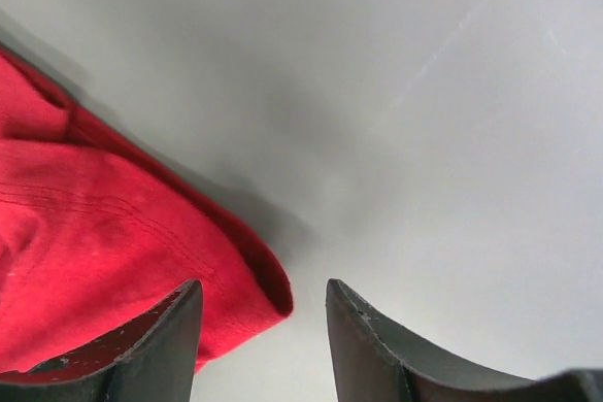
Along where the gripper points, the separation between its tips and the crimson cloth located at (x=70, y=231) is 2.1 cm.
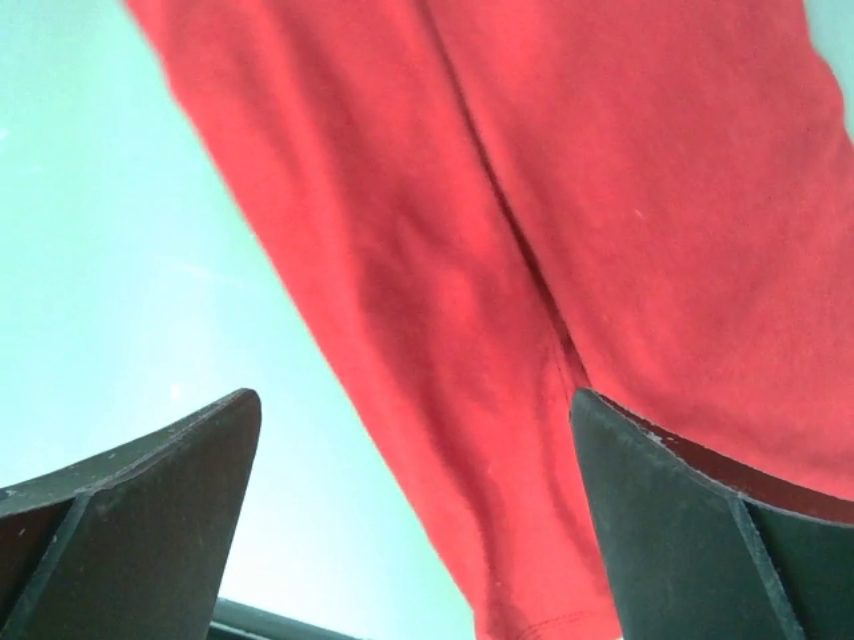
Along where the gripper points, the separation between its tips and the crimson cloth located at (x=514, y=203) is 9.7 cm.
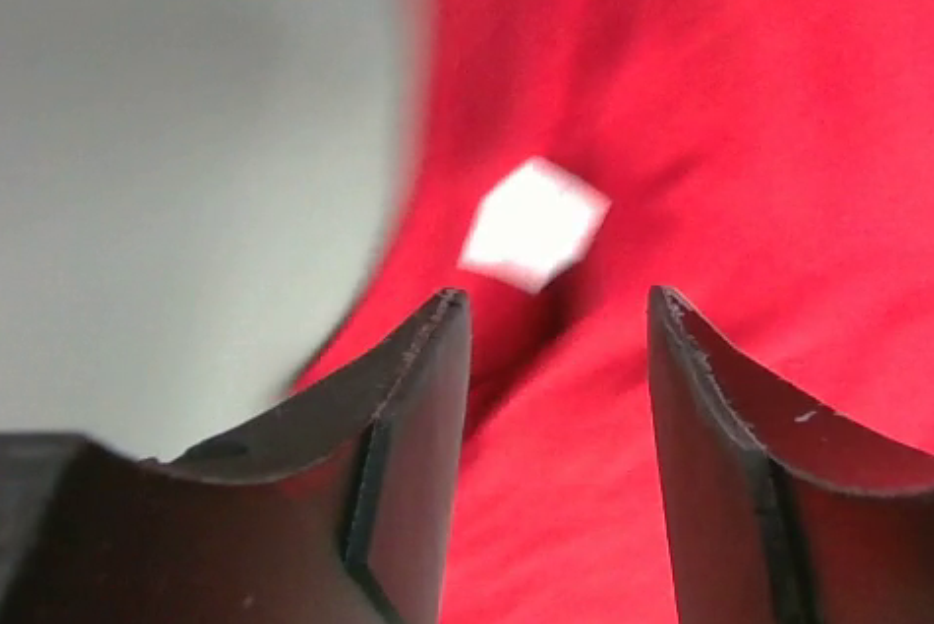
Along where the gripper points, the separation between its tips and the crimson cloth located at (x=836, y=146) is 10.1 cm.
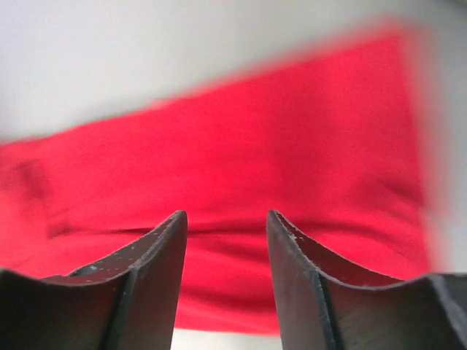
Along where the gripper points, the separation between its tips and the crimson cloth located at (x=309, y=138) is 9.2 cm.
